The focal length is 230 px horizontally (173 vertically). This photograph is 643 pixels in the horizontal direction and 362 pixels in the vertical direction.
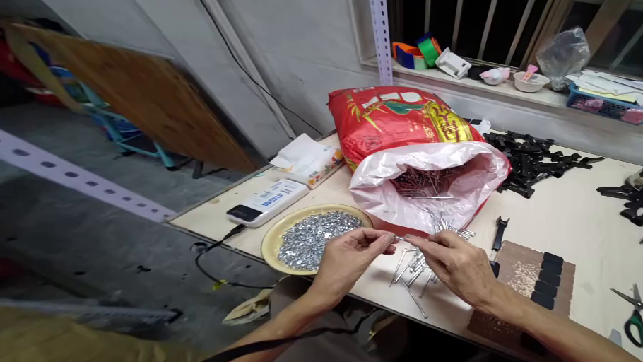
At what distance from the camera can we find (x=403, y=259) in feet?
1.325

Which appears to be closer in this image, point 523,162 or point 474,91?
point 523,162

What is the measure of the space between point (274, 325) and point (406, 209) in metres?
0.295

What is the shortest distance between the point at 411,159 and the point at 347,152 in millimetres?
130

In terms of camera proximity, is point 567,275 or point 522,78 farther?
point 522,78

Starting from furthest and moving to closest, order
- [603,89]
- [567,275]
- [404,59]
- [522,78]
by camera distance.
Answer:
[404,59] > [522,78] > [603,89] > [567,275]

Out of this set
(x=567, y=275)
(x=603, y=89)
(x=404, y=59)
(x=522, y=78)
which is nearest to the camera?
(x=567, y=275)

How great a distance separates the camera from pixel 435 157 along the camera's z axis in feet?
1.312

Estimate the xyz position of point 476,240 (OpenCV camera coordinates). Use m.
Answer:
(0.288, 0.160, 0.381)

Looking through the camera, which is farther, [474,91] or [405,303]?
[474,91]

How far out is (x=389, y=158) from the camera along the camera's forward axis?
399 millimetres

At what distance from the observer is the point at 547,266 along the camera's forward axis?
0.916ft

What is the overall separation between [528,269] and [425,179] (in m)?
0.343

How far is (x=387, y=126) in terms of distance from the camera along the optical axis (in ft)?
1.652

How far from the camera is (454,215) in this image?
42.1 centimetres

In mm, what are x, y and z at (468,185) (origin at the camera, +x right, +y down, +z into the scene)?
(297, 6, 435)

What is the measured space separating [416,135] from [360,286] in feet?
1.338

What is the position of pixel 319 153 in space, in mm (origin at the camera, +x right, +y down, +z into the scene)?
(-3, -86, 620)

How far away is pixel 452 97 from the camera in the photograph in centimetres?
75.7

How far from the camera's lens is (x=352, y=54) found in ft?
3.012

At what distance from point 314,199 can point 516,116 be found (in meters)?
0.716

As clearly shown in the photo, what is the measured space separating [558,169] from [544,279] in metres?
0.445

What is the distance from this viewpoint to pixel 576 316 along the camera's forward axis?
0.710 feet
